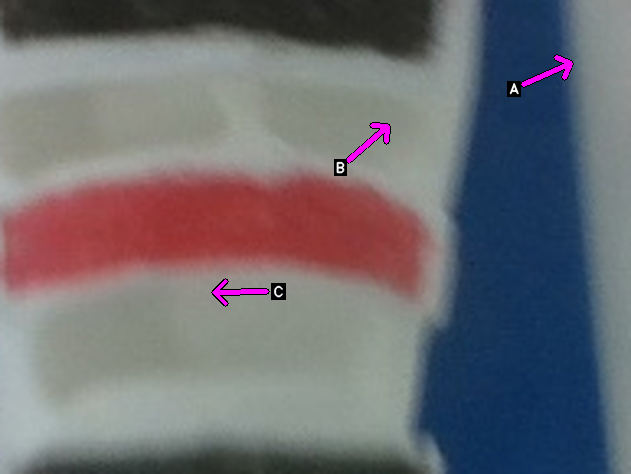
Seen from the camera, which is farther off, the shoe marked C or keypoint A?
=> keypoint A
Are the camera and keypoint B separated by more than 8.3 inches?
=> no
